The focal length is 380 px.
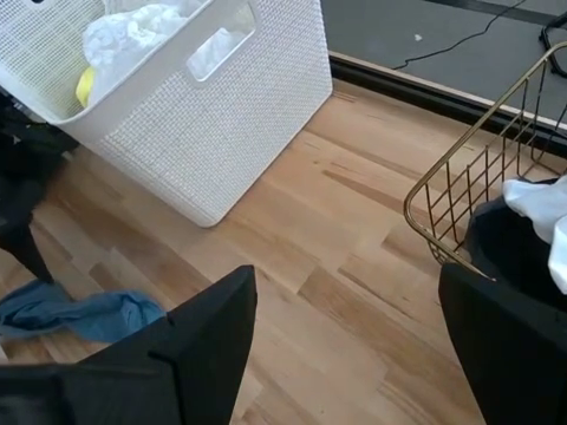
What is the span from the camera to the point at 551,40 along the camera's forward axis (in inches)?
57.75

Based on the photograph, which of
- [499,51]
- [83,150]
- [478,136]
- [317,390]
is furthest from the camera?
[499,51]

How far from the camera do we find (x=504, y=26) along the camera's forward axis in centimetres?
159.0

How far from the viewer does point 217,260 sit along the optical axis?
450 mm

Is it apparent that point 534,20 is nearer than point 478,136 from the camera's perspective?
No

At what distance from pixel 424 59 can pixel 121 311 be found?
1635mm

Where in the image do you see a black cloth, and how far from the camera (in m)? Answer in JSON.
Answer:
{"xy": [523, 255], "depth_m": 0.297}

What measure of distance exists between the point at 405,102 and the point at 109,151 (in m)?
0.341

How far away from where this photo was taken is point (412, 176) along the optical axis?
1.368ft

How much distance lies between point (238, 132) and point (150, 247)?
0.626 ft

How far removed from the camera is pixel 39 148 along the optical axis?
24.58 inches

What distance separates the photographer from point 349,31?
6.178 feet

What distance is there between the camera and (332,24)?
1949 mm

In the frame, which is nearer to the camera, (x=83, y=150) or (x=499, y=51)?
(x=83, y=150)

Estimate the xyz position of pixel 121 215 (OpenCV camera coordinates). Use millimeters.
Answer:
(-218, 4, 537)

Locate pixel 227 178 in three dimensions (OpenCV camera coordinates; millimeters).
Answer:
(-62, -38, 440)

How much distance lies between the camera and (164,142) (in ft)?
1.146

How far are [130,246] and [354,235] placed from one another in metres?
0.288
